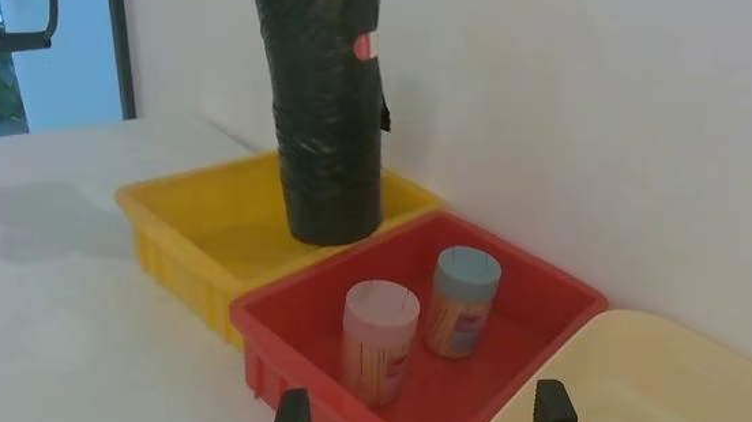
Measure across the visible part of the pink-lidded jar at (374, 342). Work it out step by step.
True span ≈ 4.2 cm
Edge pixels: (345, 338), (409, 348)
Apparent span = √((409 - 345)² + (348 - 338)²) = 65 px
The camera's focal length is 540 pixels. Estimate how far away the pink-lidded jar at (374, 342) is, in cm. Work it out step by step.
Depth = focal length × true span / apparent span = 540 × 4.2 / 65 = 34.9 cm
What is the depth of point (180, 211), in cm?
48.4
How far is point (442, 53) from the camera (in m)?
0.470
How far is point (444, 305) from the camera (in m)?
0.409
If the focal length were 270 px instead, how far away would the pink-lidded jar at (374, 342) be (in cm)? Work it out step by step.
Depth = focal length × true span / apparent span = 270 × 4.2 / 65 = 17.4 cm
